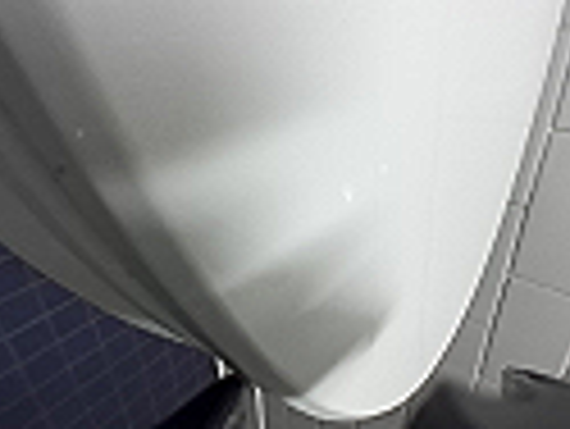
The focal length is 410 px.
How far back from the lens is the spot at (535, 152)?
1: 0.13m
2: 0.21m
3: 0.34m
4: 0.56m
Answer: 3: 0.34m
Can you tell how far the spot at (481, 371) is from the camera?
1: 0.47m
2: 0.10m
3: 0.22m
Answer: 1: 0.47m
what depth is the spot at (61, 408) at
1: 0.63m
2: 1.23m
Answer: 1: 0.63m
